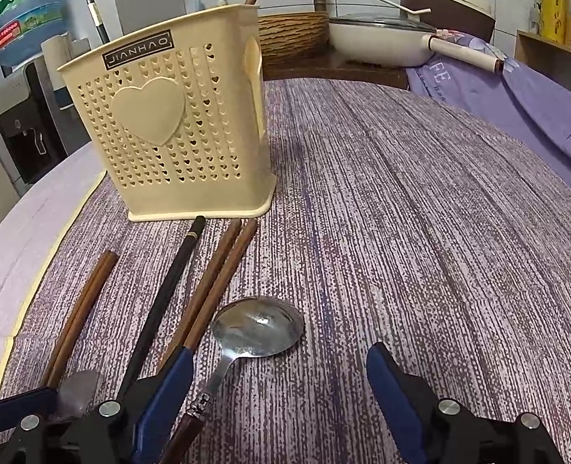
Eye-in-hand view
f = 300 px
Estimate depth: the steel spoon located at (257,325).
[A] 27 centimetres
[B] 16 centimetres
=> B
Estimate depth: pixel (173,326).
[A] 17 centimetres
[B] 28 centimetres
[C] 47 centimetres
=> A
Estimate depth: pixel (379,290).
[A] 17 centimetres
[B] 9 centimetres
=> A
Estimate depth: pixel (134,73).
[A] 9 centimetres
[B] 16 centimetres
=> B
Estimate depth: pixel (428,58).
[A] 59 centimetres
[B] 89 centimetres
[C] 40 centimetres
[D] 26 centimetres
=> A
